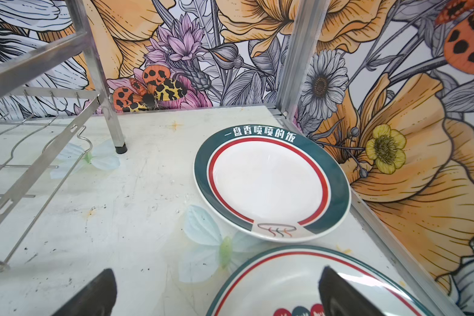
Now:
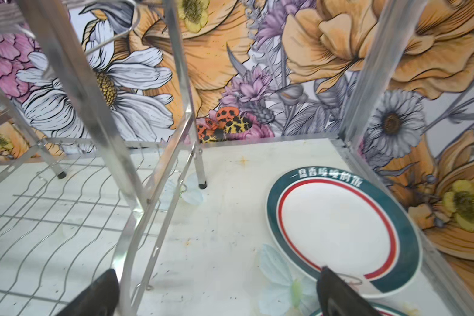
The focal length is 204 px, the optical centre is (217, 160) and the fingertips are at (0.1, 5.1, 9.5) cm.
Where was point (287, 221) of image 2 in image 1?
[219, 179]
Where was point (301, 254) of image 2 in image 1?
[233, 210]
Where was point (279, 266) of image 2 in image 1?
[208, 226]
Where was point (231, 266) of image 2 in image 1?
[146, 233]
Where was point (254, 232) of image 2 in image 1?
[181, 194]
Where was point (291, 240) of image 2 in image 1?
[222, 197]
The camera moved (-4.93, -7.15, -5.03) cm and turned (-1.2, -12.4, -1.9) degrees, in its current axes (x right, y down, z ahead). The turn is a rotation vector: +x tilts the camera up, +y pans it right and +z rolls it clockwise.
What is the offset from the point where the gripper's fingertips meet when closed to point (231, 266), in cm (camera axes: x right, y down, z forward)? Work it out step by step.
Match in image 1: (146, 233)
Lens distortion: small, but non-square pixels can throw off triangulation
Estimated depth ≈ 28.9 cm
Right of the camera ≈ 1.9 cm
Down from the camera ≈ 13.9 cm
From the fingertips = (right, down, depth) - fingertips = (1.9, 13.9, 28.9) - (0.1, 5.1, 9.5) = (1.8, 8.8, 19.4) cm
Between the fingers? no
